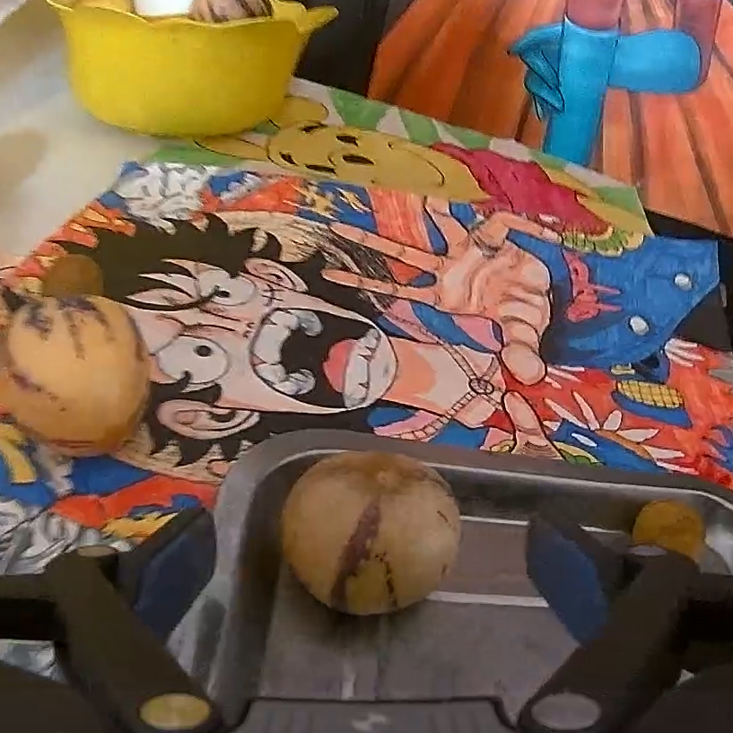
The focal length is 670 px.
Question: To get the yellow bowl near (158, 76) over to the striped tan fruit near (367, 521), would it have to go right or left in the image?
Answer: Right

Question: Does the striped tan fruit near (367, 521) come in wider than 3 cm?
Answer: Yep

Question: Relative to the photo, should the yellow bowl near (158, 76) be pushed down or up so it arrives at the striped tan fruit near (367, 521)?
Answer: Down

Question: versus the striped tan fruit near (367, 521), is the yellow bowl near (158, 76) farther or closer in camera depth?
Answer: Farther

